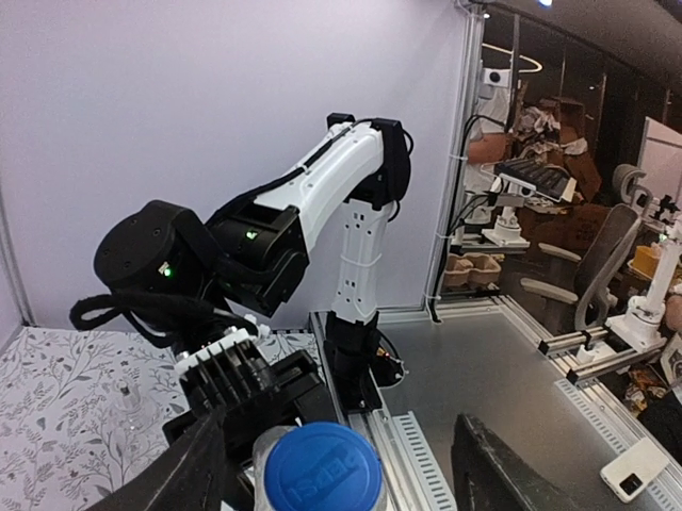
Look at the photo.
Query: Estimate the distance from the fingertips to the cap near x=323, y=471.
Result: Around 2 cm.
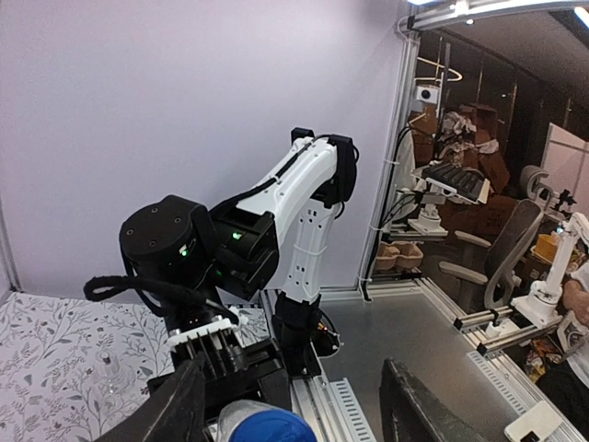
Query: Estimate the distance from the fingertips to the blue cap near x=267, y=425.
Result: Around 2 cm.
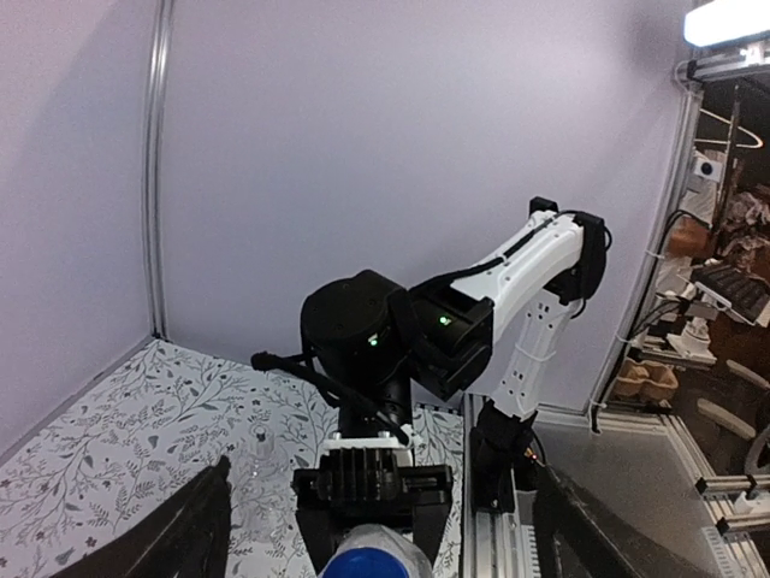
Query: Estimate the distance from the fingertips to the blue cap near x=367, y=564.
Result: Around 5 cm.
